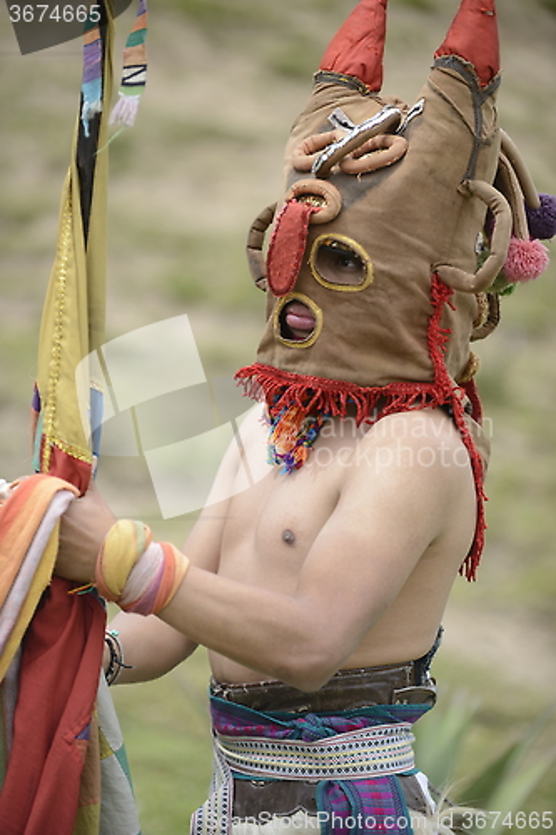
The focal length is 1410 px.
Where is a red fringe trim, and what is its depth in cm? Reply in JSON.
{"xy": [383, 401], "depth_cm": 207.5}
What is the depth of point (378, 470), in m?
1.947
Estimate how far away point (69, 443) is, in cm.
183.4
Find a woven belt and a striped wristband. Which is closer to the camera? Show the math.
Woven belt: pixel (323, 755), depth ≈ 202.1 cm
Striped wristband: pixel (139, 568), depth ≈ 176.4 cm
Depths: 176.4 < 202.1
Answer: striped wristband
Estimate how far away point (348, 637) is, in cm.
184.1
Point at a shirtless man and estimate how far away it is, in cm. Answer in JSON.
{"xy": [309, 555], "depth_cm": 189.0}
